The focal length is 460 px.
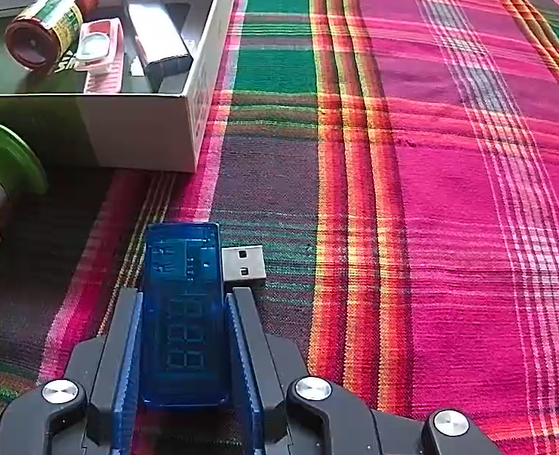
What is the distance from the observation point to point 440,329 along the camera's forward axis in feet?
0.433

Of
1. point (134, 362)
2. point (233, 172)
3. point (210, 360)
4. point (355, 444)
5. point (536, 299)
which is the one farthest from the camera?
point (233, 172)

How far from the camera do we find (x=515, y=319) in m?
0.134

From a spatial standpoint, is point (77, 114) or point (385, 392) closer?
point (385, 392)

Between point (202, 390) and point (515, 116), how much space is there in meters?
0.180

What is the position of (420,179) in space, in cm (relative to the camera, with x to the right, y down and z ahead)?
(5.4, -1.7, 16.6)

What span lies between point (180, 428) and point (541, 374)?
4.32 inches

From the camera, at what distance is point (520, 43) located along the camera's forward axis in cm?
23.6

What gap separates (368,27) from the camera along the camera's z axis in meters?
0.231

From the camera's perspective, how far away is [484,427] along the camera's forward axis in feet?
0.373

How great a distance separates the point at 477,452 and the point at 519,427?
6.1 centimetres

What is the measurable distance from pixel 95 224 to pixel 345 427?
0.111 metres

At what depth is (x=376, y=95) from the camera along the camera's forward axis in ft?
0.641

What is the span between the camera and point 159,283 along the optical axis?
120mm

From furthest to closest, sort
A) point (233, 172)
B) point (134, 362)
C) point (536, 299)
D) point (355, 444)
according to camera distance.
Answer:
point (233, 172), point (536, 299), point (134, 362), point (355, 444)

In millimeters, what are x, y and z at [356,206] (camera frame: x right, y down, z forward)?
(27, -7, 158)

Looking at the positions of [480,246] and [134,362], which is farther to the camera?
[480,246]

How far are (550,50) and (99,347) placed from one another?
28.9 centimetres

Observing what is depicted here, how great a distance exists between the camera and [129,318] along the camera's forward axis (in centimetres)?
10.2

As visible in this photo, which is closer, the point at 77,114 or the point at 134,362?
the point at 134,362

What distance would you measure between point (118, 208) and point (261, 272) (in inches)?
2.29

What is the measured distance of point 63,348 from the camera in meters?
0.121

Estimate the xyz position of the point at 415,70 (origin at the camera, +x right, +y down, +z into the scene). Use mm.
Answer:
(70, -74, 209)
